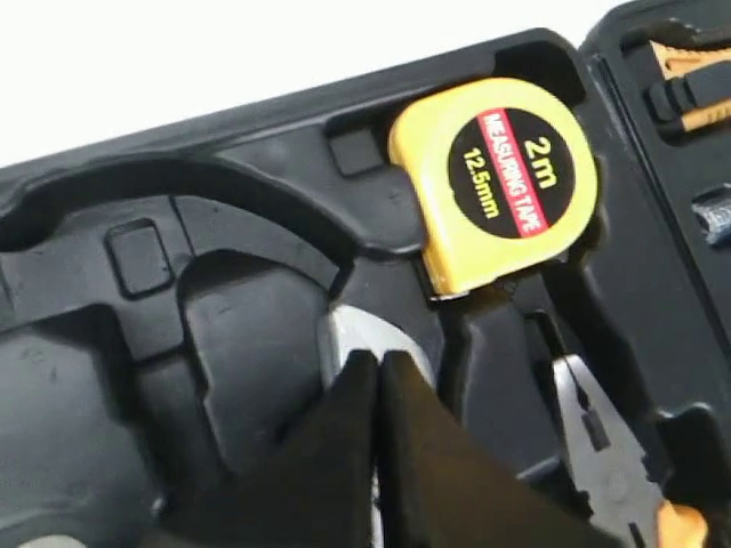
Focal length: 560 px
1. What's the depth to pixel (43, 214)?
5.4 in.
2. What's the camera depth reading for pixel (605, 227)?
6.7 in.
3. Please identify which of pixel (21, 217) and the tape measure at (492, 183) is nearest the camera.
Pixel (21, 217).
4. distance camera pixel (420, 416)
3.5 in.
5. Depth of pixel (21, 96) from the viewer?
6.6 in.
